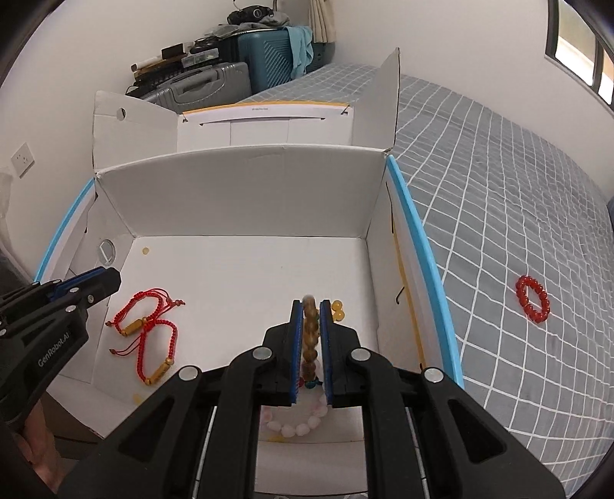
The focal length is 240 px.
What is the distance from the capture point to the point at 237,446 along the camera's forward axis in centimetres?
3.7

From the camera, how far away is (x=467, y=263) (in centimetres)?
26.4

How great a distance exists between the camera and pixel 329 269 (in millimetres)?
255

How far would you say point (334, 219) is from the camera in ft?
0.844

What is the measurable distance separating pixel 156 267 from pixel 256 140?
27.9 centimetres

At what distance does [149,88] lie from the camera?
48.2 cm

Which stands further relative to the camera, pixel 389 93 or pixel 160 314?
pixel 160 314

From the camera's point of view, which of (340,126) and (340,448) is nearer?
(340,448)

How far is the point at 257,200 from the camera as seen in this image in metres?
0.234

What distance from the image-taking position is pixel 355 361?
70 millimetres

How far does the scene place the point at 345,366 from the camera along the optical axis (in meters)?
0.072

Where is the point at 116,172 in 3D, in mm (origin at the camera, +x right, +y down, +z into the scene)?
(-222, -88, 187)

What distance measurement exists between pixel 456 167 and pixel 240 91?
0.749m

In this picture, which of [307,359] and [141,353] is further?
[141,353]

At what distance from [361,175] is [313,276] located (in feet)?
0.375

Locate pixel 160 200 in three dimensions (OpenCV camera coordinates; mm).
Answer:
(-176, -57, 227)

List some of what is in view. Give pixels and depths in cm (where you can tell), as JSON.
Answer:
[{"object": "red bead bracelet", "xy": [532, 299]}, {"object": "grey checked bedspread", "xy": [499, 211], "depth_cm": 34.3}, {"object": "brown bead bracelet", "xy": [310, 334]}, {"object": "pale pink bead bracelet", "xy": [303, 424]}, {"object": "open white cardboard box", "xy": [246, 196], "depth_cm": 23.0}]

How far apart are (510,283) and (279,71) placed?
0.997 metres
